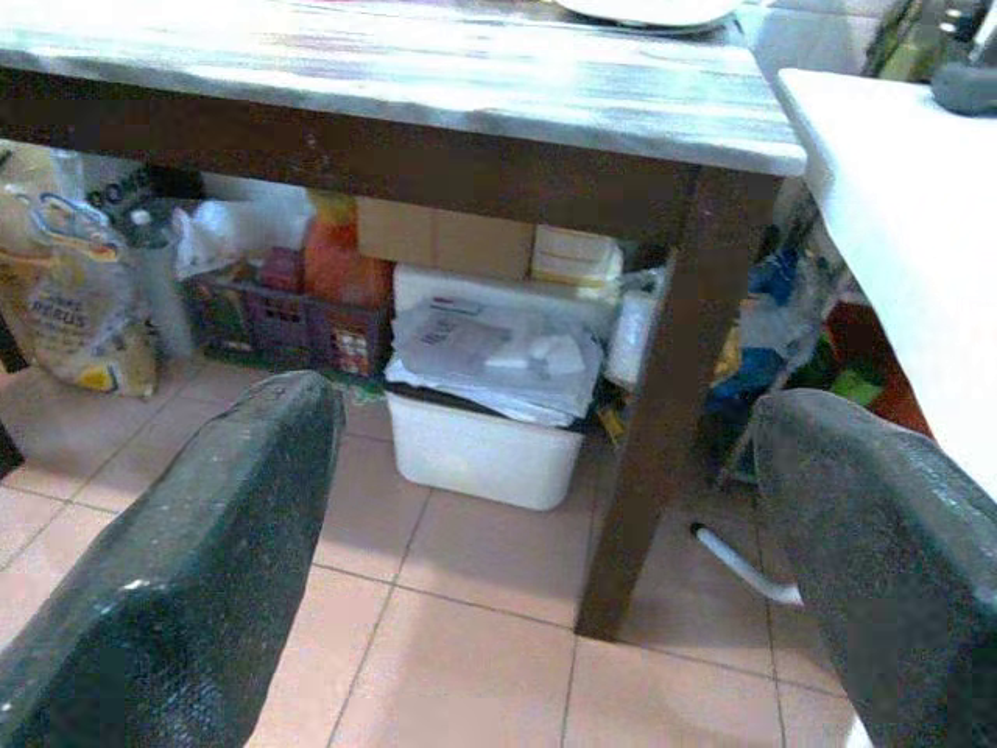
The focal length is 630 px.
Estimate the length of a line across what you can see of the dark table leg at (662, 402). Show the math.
Real span: about 5.9 cm
Endpoints: (638, 395), (700, 413)
Apparent span = sqrt((700 - 638)^2 + (413 - 395)^2) = 65 px
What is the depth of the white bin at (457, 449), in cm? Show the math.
Real span: about 28.2 cm
Endpoints: (394, 436), (570, 474)
Apparent span = sqrt((570 - 394)^2 + (474 - 436)^2) = 180 px
Distance from the camera = focal length * real span / apparent span = 630 * 28.2 / 180 = 98.7 cm
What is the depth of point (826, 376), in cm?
90.0
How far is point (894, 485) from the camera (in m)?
0.069
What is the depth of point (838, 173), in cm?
45.2
